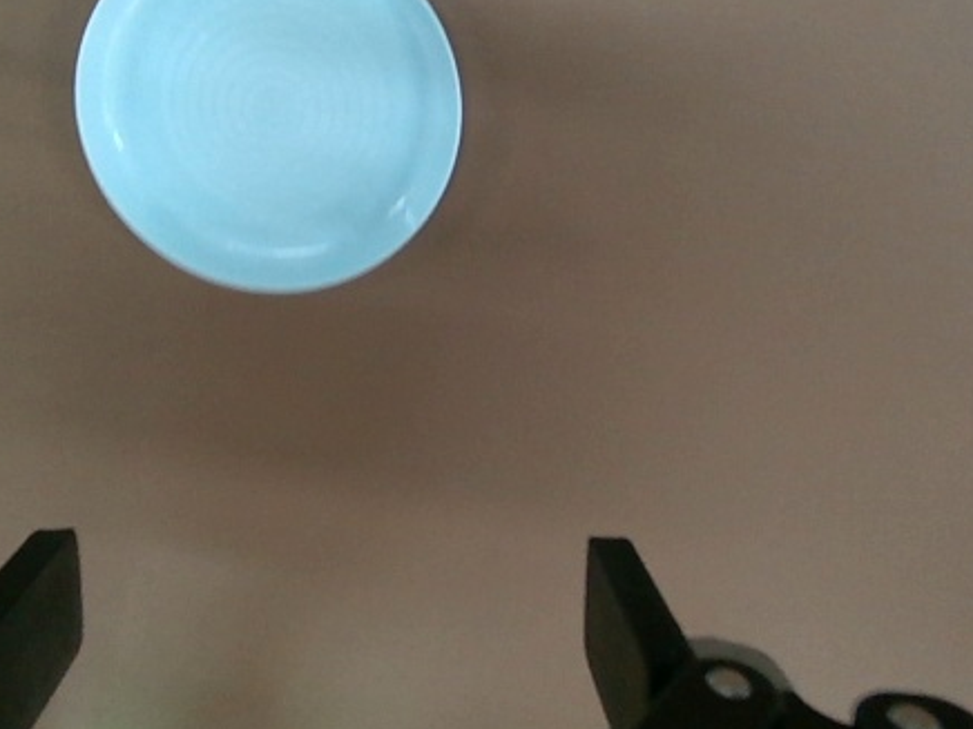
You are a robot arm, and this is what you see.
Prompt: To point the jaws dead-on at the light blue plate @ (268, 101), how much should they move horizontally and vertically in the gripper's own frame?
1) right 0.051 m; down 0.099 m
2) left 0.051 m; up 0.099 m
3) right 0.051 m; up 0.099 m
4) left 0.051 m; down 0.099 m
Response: 2

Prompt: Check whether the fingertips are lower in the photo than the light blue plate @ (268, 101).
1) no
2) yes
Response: 2

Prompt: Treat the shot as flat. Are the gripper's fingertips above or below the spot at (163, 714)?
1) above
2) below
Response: 1

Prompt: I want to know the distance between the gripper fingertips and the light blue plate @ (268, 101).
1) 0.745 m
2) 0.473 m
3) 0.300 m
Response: 3

